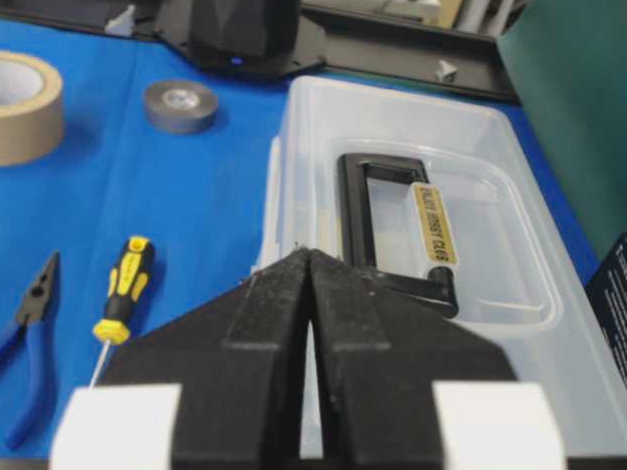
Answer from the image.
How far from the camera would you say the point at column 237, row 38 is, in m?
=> 0.684 m
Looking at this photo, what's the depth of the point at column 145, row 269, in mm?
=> 440 mm
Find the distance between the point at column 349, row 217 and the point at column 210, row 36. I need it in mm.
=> 381 mm
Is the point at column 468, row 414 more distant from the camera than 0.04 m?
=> yes
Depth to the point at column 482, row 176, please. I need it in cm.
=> 47.0 cm
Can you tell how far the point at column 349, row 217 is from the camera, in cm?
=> 39.0 cm
